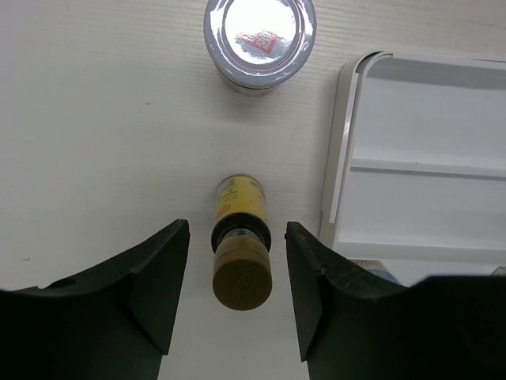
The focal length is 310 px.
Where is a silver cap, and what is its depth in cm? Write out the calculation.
Pixel: (258, 39)
Endpoints: (206, 44), (313, 44)
Size in the image = 313 - 206 = 107 px
Real size: about 5.8 cm
Depth = focal length * real size / size in the image = 310 * 5.8 / 107 = 16.8 cm
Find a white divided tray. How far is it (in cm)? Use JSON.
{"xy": [415, 186], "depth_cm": 28.2}
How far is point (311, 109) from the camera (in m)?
0.269
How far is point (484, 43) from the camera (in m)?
0.259
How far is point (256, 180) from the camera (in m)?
0.274
